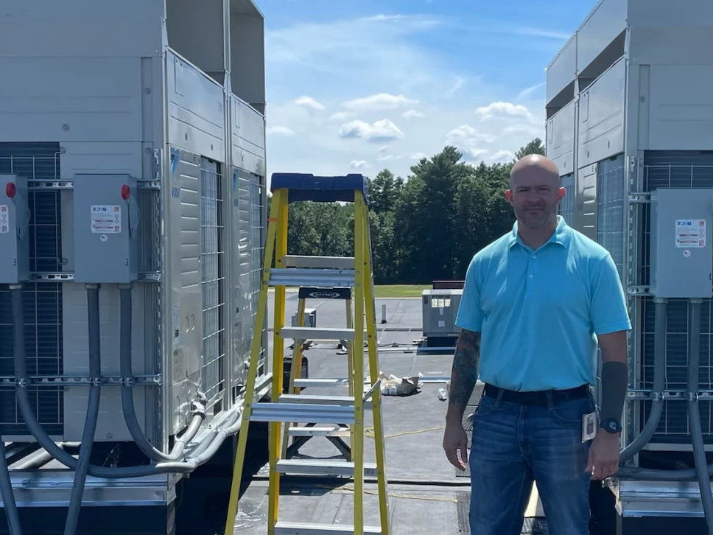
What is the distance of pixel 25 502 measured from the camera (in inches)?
180

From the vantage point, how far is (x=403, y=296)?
33298mm

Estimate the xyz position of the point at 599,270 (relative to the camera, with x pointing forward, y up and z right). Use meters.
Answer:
(3.51, -0.01, 0.95)

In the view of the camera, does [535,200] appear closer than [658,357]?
Yes

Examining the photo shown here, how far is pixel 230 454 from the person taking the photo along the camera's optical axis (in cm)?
619

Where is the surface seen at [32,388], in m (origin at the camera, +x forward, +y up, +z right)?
(4.78, -0.62, -1.66)

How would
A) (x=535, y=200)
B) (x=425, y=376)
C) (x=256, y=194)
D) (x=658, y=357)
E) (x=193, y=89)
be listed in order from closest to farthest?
(x=535, y=200) → (x=658, y=357) → (x=193, y=89) → (x=256, y=194) → (x=425, y=376)

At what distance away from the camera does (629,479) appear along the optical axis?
436 centimetres

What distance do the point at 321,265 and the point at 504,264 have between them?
217cm

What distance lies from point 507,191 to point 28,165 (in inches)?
94.4

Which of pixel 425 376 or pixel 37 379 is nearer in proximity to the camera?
pixel 37 379

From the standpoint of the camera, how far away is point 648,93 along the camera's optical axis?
4403mm

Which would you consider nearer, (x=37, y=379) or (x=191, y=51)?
(x=37, y=379)

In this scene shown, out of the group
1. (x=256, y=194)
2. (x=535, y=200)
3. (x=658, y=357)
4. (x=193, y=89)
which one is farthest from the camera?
(x=256, y=194)

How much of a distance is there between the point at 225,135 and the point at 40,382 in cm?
221

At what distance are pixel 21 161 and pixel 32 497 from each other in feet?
5.45

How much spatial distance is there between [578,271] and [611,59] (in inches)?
99.7

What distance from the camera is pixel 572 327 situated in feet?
11.5

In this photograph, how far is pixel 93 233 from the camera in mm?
4377

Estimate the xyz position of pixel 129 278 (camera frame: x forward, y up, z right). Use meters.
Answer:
(4.41, -0.05, -1.08)

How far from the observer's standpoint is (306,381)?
5.79m

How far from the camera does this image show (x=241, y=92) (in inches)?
296

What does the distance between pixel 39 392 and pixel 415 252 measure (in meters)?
50.1
